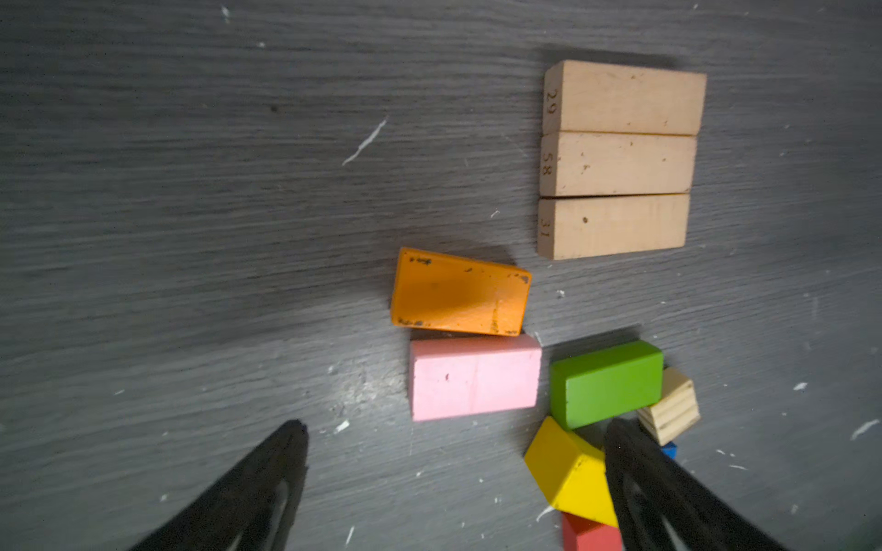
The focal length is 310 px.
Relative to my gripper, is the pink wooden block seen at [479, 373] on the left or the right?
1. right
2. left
1.

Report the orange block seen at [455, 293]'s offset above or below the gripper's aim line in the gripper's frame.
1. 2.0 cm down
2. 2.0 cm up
2.

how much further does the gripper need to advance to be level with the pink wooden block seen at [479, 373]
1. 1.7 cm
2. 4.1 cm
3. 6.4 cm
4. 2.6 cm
2.

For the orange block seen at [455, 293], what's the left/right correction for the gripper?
0.3 cm right

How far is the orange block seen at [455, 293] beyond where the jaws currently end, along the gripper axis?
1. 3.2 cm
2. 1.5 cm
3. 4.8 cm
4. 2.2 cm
3.

